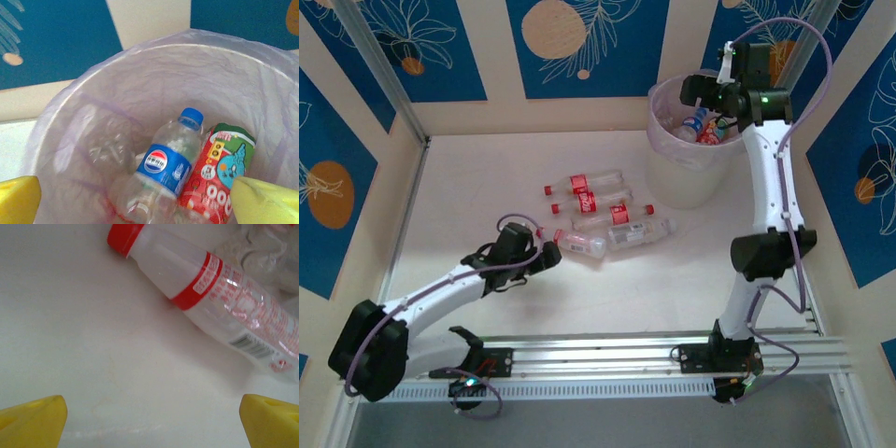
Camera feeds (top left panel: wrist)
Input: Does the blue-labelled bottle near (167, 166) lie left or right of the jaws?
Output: right
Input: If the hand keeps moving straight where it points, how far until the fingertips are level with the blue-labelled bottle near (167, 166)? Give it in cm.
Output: 10.9 cm
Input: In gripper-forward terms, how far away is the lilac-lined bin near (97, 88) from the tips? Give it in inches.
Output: 6.3 in
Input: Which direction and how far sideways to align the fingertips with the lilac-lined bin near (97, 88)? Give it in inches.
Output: 1.7 in left
